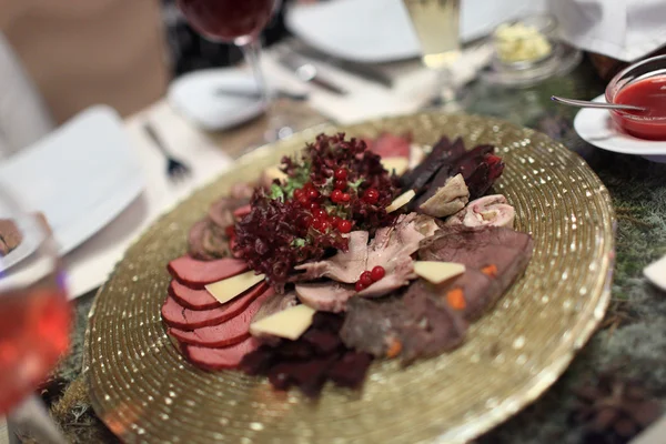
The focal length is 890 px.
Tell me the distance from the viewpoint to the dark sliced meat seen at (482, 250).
68.2cm
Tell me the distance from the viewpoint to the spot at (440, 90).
101.2cm
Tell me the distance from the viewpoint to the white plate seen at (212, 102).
112.7cm
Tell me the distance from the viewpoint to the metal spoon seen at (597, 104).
74.7cm
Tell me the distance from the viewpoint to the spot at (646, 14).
83.6cm
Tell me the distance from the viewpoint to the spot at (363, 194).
76.3cm
